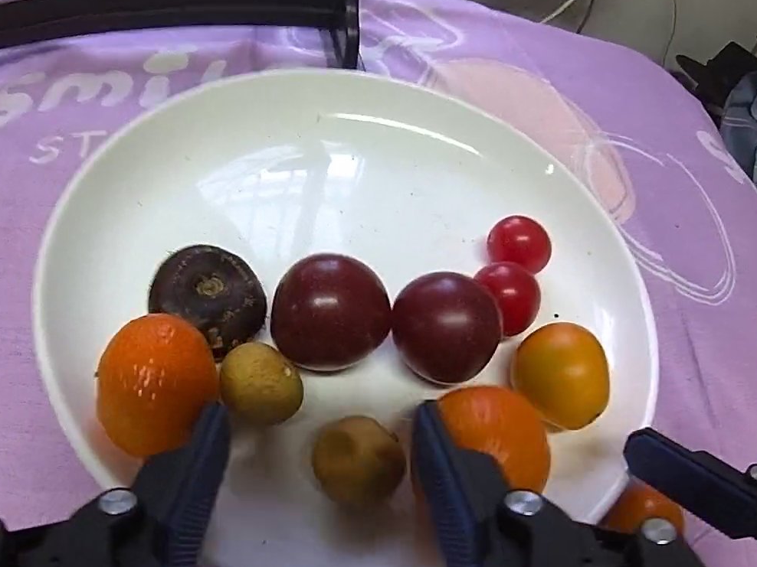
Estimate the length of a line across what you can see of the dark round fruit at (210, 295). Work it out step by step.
Actual span ≈ 4.2 cm
Endpoints: (161, 263), (259, 328)
Span in pixels = √((259 − 161)² + (328 − 263)²) = 118 px
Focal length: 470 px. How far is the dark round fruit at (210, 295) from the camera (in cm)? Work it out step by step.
Depth = focal length × actual span / span in pixels = 470 × 4.2 / 118 = 16.7 cm
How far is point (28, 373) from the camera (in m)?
0.157
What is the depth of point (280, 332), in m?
0.148
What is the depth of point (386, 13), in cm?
35.7
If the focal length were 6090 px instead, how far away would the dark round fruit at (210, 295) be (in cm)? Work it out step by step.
Depth = focal length × actual span / span in pixels = 6090 × 4.2 / 118 = 216.8 cm
